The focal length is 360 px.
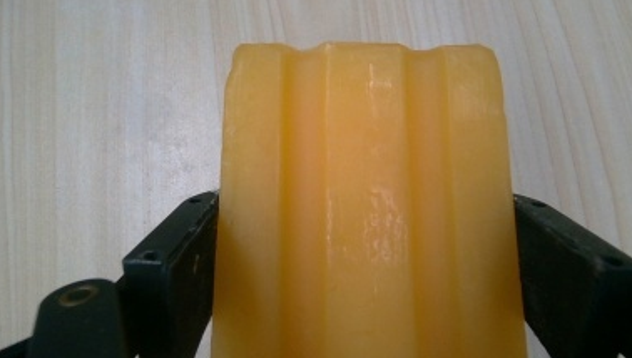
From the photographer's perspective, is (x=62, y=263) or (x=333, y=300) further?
(x=62, y=263)

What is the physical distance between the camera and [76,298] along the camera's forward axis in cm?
6.3

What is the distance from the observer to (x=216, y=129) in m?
0.18

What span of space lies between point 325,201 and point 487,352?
4.5 centimetres

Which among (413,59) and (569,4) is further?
(569,4)

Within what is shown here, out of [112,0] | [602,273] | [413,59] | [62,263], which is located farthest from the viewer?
[112,0]

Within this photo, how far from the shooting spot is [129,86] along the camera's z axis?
0.619ft

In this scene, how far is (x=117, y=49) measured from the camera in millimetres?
193

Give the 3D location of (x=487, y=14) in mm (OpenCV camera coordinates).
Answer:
(91, -87, 190)

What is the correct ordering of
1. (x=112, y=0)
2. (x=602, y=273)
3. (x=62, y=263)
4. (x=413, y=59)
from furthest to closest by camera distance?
(x=112, y=0), (x=62, y=263), (x=413, y=59), (x=602, y=273)

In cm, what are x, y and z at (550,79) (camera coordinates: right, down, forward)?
(12.0, -5.1, 18.2)

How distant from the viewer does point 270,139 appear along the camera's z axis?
0.265ft

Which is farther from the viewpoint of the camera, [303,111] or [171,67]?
[171,67]

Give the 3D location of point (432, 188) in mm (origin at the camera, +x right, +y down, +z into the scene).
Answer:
(25, 2, 77)

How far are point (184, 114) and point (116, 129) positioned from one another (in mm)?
35

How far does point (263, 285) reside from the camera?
0.250 ft

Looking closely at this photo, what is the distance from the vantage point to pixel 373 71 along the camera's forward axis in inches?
3.06

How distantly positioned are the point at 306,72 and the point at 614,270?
0.227 feet

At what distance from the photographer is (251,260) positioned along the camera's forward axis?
77 mm

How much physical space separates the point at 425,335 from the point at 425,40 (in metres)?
0.16

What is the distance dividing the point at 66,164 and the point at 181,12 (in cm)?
9.8

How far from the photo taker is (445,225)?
7.6 centimetres

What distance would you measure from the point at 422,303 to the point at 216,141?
5.37 inches
